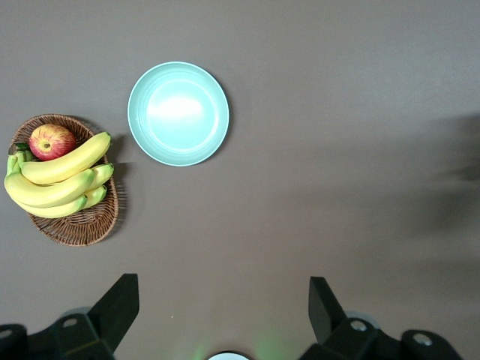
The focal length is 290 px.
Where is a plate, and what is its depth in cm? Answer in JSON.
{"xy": [178, 115], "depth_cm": 57.8}
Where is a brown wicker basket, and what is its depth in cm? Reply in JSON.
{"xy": [85, 228], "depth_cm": 63.5}
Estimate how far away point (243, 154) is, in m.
0.60
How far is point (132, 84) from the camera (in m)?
0.58
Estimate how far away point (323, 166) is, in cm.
59.6
